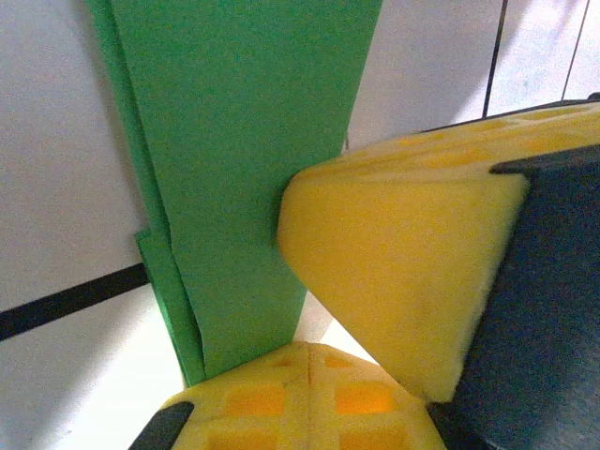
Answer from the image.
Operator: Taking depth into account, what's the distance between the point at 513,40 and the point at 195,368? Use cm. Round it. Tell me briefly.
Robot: Around 14 cm.
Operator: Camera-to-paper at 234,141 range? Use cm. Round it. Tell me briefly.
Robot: 6 cm or so.
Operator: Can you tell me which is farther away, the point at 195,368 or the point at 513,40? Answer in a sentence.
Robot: The point at 513,40 is farther.
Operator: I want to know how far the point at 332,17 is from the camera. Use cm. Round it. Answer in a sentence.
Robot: The depth is 6 cm.
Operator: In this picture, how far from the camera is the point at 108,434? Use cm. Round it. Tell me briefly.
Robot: Close to 6 cm.
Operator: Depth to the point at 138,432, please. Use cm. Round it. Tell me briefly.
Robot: 7 cm.
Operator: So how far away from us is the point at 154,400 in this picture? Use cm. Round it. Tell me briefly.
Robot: Maybe 7 cm.
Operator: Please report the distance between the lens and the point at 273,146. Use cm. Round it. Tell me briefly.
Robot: Looks like 6 cm.
